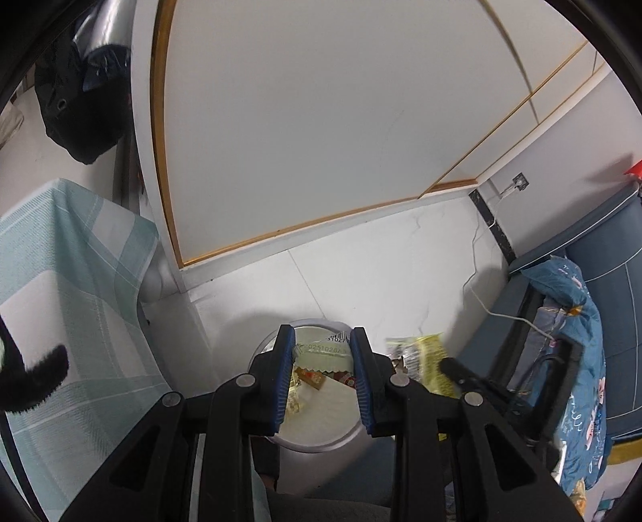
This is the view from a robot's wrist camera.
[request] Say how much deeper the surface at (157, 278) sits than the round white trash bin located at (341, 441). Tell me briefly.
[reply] Estimated 9.9 cm.
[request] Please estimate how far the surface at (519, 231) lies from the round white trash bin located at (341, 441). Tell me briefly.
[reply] Roughly 148.8 cm.
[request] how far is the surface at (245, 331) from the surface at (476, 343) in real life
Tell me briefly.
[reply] Looks like 73.8 cm.
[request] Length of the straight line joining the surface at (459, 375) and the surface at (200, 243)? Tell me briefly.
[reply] Approximately 42.3 cm.
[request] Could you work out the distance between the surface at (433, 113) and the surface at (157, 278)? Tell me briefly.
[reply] About 58.4 cm apart.
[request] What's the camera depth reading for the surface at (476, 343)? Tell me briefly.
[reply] Around 70.6 cm.
